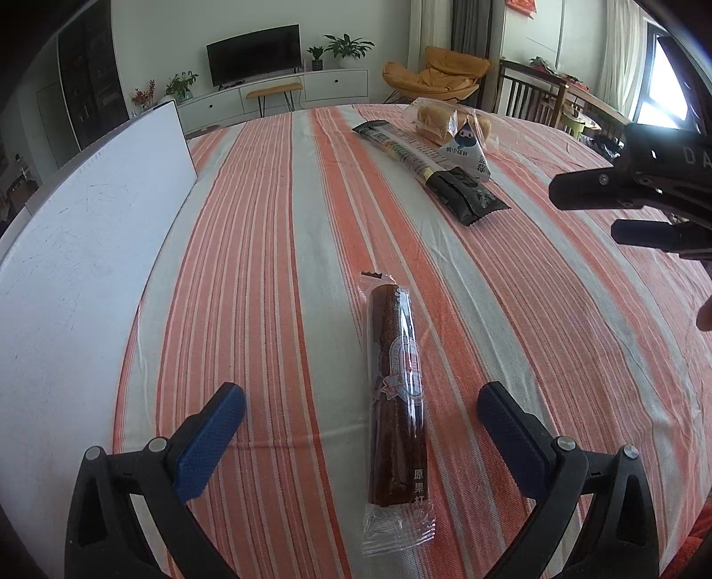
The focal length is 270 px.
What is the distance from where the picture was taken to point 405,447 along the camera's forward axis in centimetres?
8.6

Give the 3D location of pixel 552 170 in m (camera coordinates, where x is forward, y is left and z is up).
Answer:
(0.268, -0.258, 0.182)

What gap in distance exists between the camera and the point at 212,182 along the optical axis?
0.235 metres

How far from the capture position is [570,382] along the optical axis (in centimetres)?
11.1

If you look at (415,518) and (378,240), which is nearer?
(415,518)

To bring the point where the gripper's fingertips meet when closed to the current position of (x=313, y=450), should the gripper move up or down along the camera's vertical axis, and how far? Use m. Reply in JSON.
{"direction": "down", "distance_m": 0.024}

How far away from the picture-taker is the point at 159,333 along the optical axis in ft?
0.429

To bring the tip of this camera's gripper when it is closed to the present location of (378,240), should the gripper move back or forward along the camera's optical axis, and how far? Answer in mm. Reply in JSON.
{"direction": "forward", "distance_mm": 41}

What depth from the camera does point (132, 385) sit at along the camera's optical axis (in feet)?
0.363

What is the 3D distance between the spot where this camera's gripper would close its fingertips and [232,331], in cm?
6.9

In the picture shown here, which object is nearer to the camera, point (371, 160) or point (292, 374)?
point (292, 374)

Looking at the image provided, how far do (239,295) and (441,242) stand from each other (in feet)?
0.426

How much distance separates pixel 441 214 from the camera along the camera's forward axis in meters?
0.190

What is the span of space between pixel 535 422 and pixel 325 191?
0.686ft

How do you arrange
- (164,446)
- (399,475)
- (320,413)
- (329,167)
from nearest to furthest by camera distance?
(164,446)
(399,475)
(320,413)
(329,167)

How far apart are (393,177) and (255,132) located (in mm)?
258

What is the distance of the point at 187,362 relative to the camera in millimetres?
121

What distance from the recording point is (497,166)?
253 mm

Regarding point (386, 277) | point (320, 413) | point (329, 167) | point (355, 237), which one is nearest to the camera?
point (320, 413)

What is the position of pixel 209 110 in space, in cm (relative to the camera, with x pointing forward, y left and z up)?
(177.2, 138.9, 181.4)

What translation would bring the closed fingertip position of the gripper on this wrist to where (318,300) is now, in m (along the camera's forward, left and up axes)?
(0.013, 0.021, 0.038)

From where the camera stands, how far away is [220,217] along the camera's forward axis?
0.638 feet

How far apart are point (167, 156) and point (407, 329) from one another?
24.7 cm

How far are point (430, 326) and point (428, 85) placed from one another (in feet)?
7.131

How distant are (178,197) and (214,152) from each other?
142 mm

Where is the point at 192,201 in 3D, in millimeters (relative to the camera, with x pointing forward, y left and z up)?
(216, 162, 102)

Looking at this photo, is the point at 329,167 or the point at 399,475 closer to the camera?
the point at 399,475
